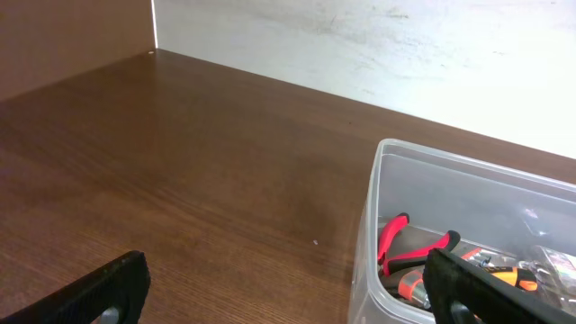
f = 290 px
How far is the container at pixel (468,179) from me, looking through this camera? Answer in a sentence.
Relative to the camera, the container at pixel (468,179) sits at a depth of 30.1 centimeters.
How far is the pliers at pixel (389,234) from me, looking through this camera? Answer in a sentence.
Relative to the camera, the pliers at pixel (389,234) sits at a depth of 31.1 centimeters.
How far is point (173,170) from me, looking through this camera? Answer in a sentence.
Relative to the camera, point (173,170) sits at a depth of 36.6 centimeters.
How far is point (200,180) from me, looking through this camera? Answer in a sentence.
Relative to the camera, point (200,180) sits at a depth of 35.9 centimeters.
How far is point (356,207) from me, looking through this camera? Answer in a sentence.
Relative to the camera, point (356,207) sits at a depth of 35.9 centimeters.
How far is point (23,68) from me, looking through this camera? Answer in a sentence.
Relative to the camera, point (23,68) sits at a depth of 45.5 centimeters.
